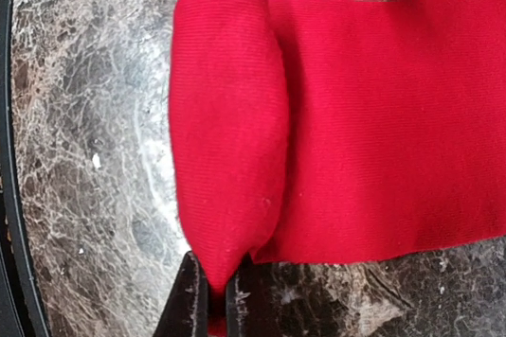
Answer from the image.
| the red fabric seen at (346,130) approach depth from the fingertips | 0.9 inches |
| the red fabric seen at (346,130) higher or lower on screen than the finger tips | Higher |
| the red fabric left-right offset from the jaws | Right by 1.3 inches |
